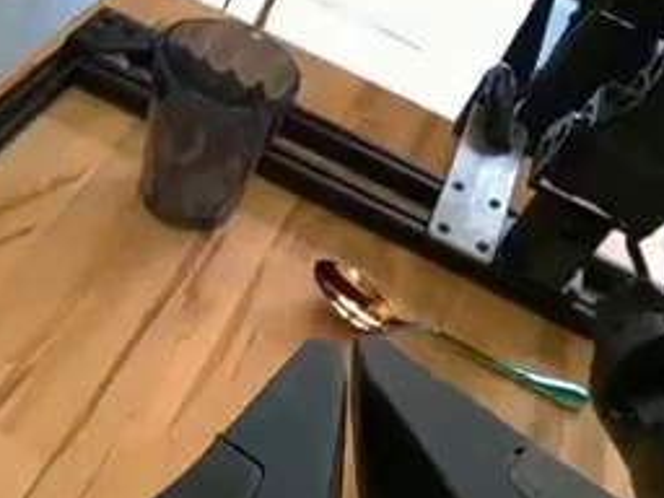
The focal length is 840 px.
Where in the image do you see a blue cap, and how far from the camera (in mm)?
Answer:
not in this picture
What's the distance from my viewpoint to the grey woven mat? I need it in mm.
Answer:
no grey woven mat visible
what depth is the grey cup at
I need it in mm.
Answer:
~493 mm
